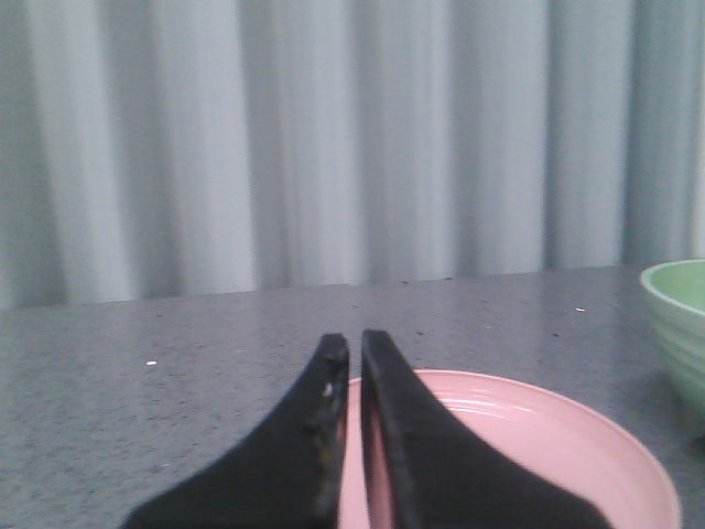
Depth of the pink plate located at (551, 440) from the viewer? (Unit: metres)
Answer: 0.326 m
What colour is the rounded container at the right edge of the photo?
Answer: The container at the right edge is green.
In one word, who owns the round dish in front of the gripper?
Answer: Unknown
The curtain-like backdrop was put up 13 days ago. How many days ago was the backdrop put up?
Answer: 13 days ago
What's the distance between the pink plate located at (551, 440) and the spot at pixel (500, 130)? (Unit: metres)
Answer: 0.490 m
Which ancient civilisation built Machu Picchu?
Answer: The Inca
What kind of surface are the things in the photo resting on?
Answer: They are resting on a dark grey, speckled surface.
